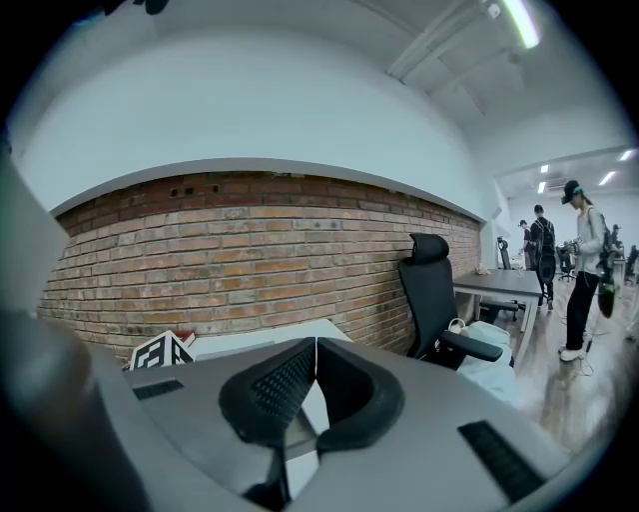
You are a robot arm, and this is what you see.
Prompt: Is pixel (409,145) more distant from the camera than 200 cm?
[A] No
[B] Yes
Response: A

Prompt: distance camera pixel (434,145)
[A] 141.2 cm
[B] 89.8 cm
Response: B

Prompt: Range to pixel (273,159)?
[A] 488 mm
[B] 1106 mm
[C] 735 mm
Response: A

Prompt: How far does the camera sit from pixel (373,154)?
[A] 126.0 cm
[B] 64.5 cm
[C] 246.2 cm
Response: B

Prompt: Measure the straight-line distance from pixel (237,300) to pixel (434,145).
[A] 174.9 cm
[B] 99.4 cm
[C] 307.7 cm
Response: A

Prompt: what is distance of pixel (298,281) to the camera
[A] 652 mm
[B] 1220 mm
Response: A

